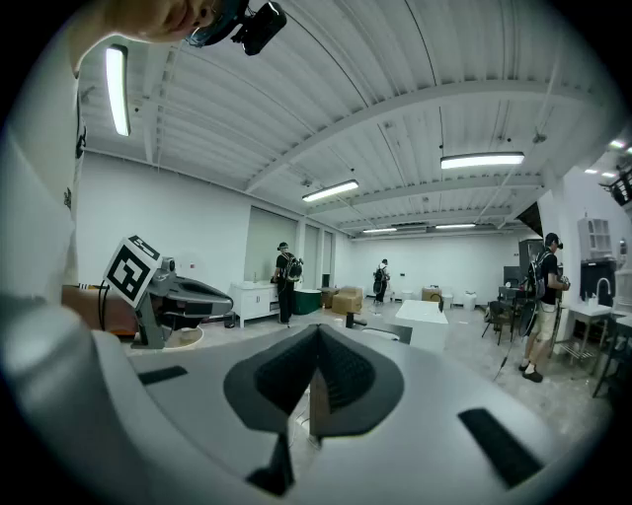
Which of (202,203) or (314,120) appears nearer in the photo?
(314,120)

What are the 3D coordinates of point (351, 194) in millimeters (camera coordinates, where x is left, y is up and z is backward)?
(-766, 1385, -3384)

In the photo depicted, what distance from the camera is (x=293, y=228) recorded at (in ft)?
14.698

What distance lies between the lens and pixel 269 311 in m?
3.132

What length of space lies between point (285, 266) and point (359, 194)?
237.7 cm

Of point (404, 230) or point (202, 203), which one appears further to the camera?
point (404, 230)

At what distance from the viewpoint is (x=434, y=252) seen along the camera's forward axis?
15.736ft

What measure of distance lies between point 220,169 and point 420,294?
713.1 cm

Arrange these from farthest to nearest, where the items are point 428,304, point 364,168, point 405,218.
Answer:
point 405,218
point 428,304
point 364,168

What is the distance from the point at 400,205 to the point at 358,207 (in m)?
1.149

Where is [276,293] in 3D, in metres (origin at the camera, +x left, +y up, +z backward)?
(0.959, -0.933, -3.293)

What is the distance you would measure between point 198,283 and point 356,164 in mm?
2690

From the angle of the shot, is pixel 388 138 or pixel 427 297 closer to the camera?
pixel 388 138

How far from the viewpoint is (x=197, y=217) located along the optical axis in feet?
7.926

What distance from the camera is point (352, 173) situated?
253.0cm

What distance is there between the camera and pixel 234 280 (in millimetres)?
2986

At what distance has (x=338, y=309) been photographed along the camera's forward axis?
13.306 feet

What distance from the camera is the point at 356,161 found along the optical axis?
2181 mm

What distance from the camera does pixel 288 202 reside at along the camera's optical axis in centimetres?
386.4

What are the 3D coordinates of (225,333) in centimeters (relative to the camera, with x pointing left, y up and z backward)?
(167.2, -145.8, -223.6)

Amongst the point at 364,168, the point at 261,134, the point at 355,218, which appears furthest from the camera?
the point at 355,218

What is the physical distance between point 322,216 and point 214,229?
3296mm

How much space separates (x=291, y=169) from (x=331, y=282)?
171.92 inches
